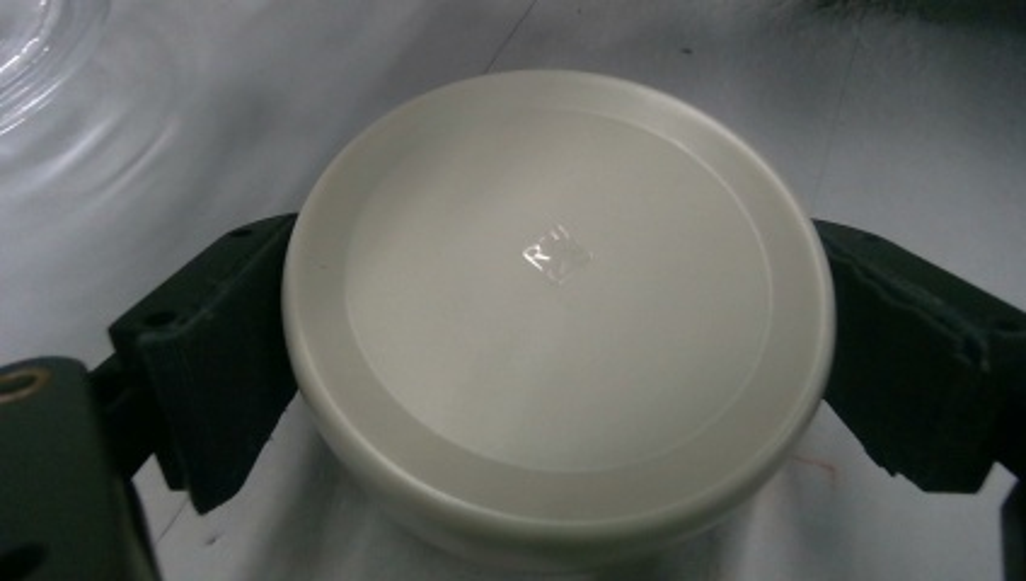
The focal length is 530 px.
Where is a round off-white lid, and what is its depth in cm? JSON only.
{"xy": [560, 298], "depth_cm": 7.6}
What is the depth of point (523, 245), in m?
0.080
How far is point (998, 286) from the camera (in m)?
0.124
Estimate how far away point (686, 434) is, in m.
0.067
